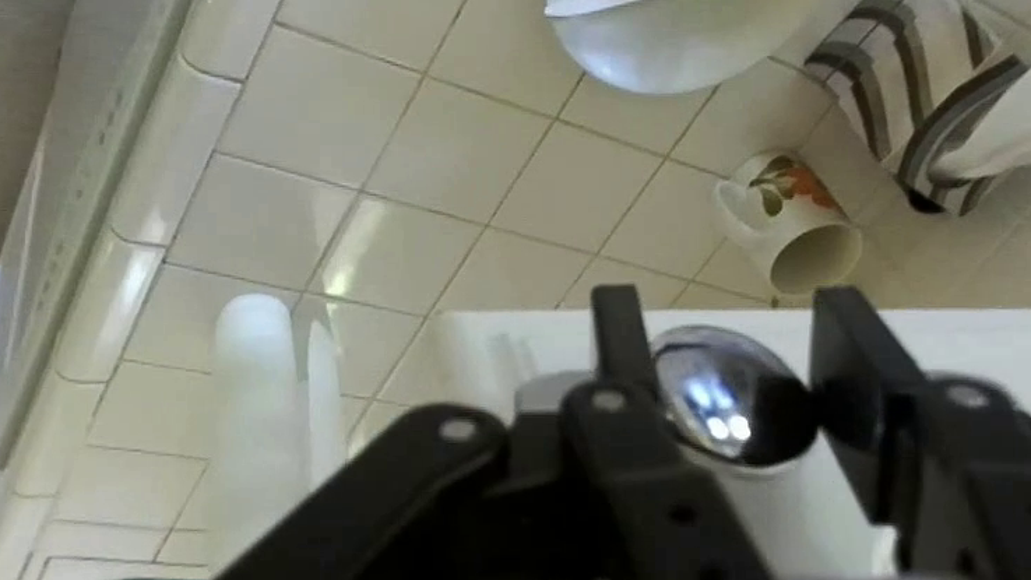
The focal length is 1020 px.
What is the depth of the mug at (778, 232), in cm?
81.0
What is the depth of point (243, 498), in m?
0.688
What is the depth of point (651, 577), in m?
0.088
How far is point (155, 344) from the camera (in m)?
0.825
